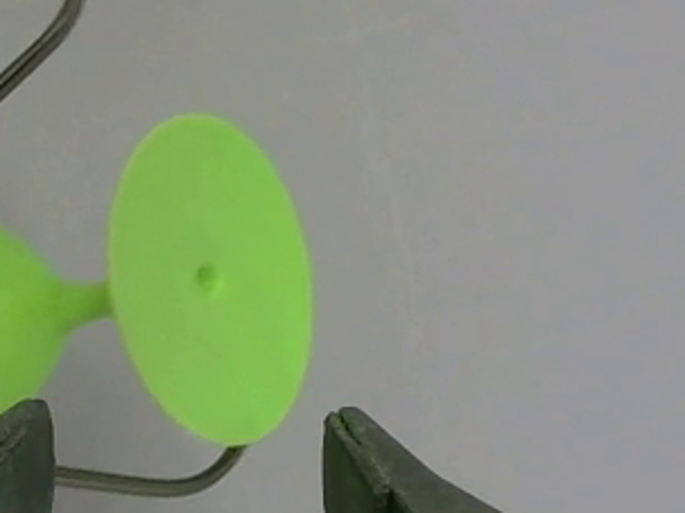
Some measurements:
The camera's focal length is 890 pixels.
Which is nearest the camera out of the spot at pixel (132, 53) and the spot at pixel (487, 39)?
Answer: spot at pixel (487, 39)
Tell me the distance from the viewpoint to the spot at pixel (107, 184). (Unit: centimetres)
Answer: 45.1
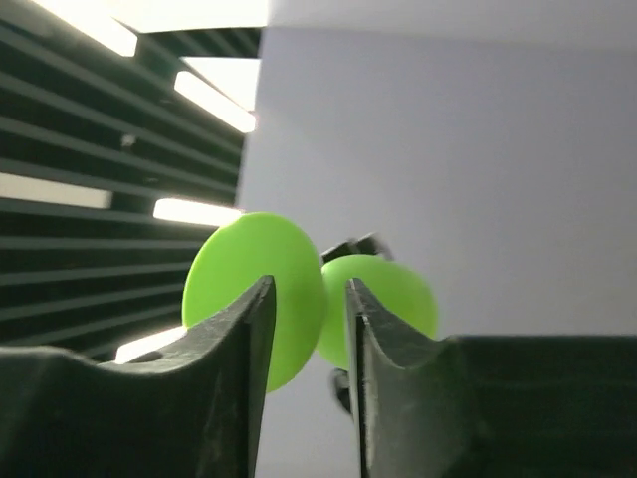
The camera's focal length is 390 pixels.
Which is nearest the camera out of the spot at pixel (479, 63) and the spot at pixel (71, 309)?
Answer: spot at pixel (479, 63)
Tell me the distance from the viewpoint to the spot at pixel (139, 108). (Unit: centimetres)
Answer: 204.5
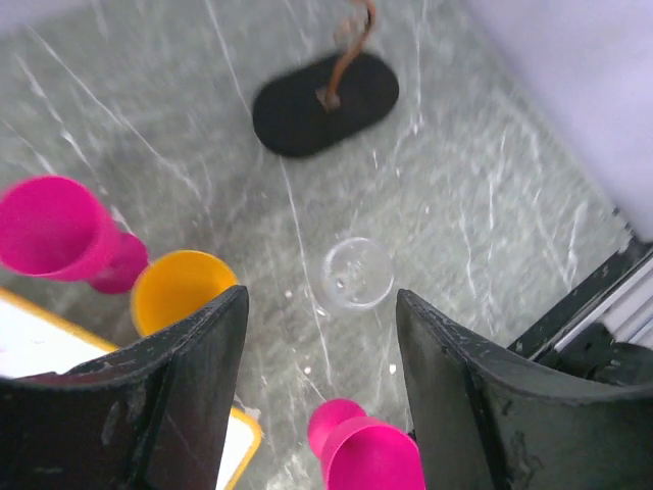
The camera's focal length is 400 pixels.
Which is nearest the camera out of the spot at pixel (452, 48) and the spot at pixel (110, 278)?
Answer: spot at pixel (110, 278)
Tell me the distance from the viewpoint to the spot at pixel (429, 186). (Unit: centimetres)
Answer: 56.2
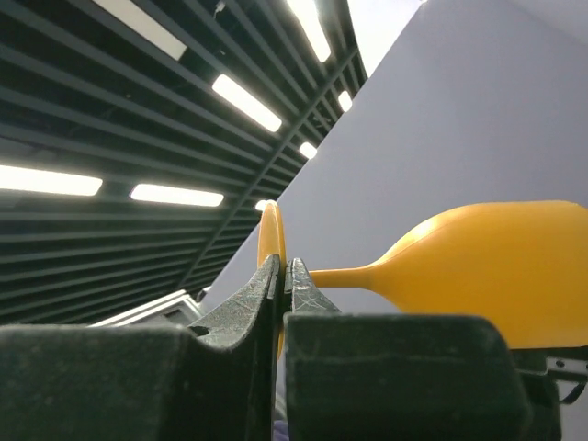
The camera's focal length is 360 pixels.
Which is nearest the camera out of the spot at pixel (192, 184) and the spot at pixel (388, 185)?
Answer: spot at pixel (388, 185)
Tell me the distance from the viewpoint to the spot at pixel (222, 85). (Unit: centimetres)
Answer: 242.9
